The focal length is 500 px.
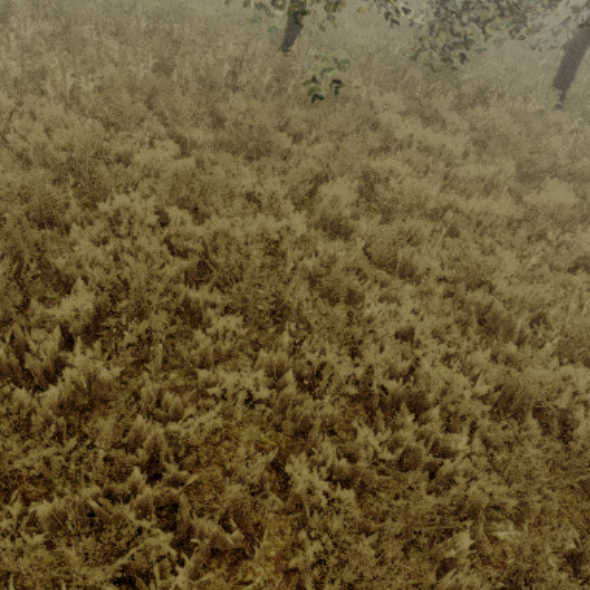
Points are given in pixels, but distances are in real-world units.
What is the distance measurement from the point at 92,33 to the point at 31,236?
19.6ft

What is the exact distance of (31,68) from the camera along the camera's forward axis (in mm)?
7228

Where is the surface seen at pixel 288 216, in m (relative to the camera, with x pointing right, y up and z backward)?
(-0.09, 0.98, -6.05)

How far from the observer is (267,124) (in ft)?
23.6

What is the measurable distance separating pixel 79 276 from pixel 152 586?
9.03 ft

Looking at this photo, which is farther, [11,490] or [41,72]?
[41,72]

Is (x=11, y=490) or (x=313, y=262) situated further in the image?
(x=313, y=262)

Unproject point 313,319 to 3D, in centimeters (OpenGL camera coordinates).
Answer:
(16, -21, -438)

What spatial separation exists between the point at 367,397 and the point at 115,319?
236 centimetres

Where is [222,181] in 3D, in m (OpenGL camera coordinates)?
(-0.91, 1.42, -6.09)

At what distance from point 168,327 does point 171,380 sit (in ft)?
1.52

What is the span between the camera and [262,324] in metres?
5.02

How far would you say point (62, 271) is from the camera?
4.75 meters

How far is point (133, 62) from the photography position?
303 inches

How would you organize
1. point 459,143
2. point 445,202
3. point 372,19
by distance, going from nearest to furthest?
point 445,202, point 459,143, point 372,19

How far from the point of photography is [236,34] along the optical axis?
35.3ft

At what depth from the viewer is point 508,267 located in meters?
5.71

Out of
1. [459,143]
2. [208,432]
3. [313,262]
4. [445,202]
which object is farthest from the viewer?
[459,143]

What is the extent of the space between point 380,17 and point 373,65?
18.4 feet

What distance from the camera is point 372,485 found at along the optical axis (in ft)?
13.0

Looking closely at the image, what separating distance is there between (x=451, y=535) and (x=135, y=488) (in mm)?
2335

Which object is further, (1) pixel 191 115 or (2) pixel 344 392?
(1) pixel 191 115

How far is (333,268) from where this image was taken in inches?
203
